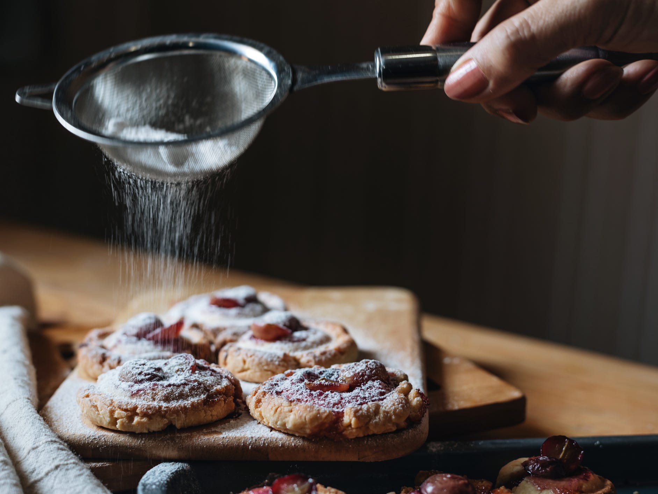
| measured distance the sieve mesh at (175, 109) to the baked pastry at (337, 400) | 19 centimeters |
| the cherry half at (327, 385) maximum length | 2 centimeters |
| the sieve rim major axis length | 12 centimeters |
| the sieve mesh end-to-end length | 10 centimeters |
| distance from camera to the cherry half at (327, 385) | 43 centimeters |
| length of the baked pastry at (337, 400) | 8 centimeters |
